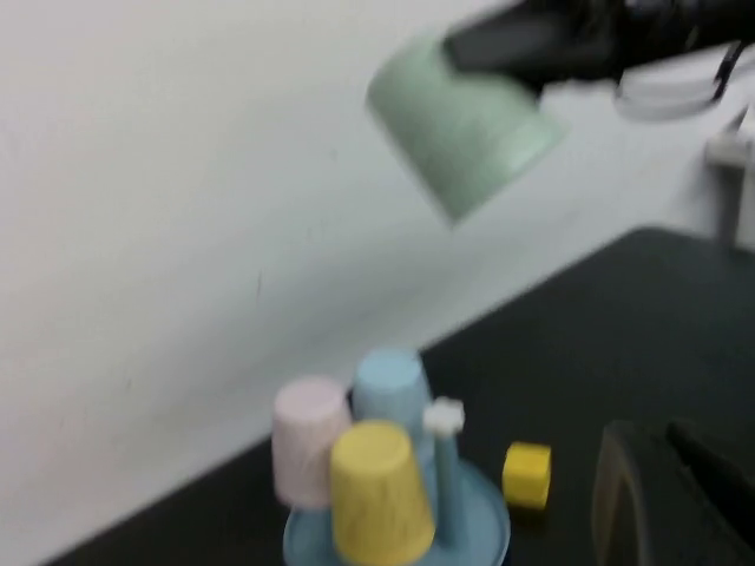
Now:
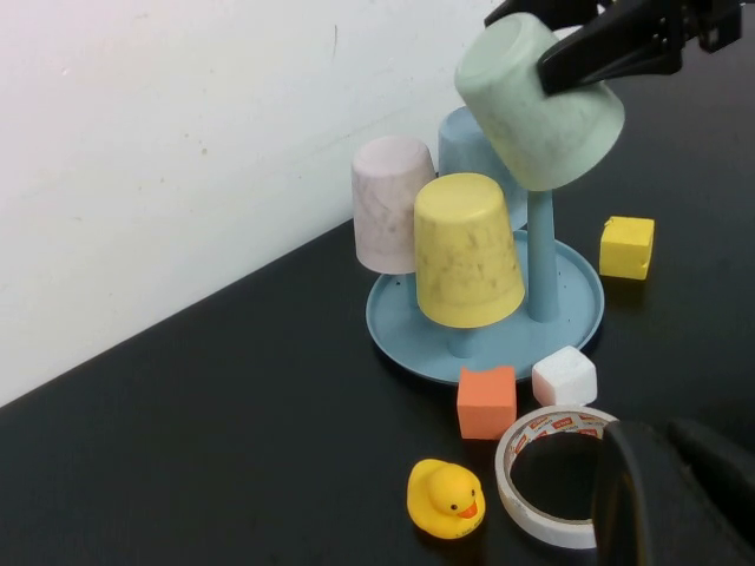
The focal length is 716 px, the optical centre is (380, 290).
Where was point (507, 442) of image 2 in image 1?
out of view
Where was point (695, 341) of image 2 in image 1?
out of view
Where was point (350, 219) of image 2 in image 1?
[270, 436]
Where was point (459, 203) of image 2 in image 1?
[372, 453]
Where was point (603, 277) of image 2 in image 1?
[508, 504]
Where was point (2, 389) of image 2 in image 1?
out of view
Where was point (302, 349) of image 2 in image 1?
out of view
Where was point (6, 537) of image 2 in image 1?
out of view
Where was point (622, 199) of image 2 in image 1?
[522, 420]
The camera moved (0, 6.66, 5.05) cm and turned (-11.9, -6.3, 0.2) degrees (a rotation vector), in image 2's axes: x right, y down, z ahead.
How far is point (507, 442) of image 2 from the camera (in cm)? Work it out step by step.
Same point in image 1: out of view, so can't triangulate
Estimated depth ≈ 46.0 cm
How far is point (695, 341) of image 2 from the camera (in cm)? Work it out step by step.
Same point in image 1: out of view, so can't triangulate
Estimated depth ≈ 53.0 cm
